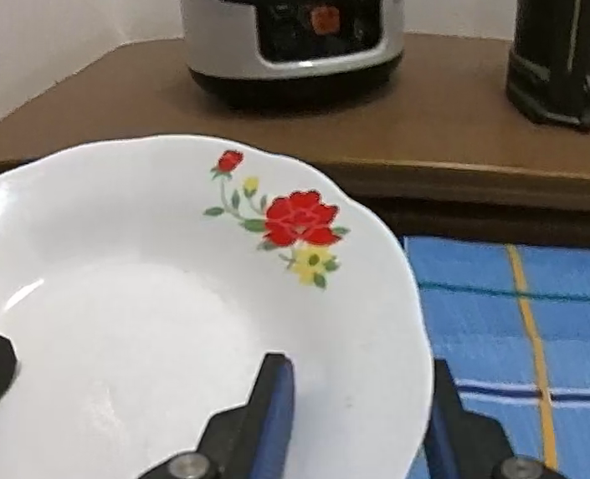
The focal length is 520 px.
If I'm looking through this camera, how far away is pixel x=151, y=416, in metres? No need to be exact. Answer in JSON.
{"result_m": 0.13}

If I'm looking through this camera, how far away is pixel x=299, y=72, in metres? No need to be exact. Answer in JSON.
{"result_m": 0.39}

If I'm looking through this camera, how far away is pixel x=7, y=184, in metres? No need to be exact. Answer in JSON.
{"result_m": 0.17}

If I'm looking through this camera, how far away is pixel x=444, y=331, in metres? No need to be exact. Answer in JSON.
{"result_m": 0.27}

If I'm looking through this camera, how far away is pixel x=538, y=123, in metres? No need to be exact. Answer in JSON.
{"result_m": 0.39}

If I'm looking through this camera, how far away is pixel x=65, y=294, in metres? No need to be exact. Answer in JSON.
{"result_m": 0.16}

